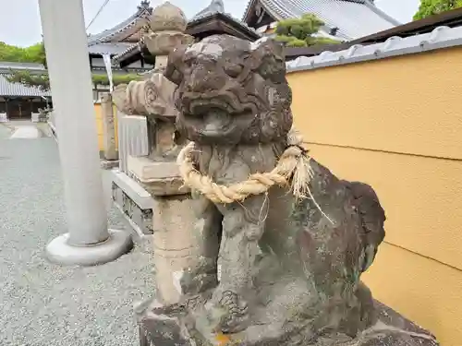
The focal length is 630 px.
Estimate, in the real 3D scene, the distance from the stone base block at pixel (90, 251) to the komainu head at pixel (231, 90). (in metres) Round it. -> ~2.3 m
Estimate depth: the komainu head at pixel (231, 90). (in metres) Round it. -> ~1.9 m
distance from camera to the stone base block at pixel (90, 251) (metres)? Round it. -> ~3.9 m
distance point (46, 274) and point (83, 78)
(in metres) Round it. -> ~1.2 m
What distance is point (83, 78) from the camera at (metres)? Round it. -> ~3.7 m
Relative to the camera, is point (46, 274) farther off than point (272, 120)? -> Yes
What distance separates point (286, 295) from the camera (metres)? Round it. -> ~2.0 m
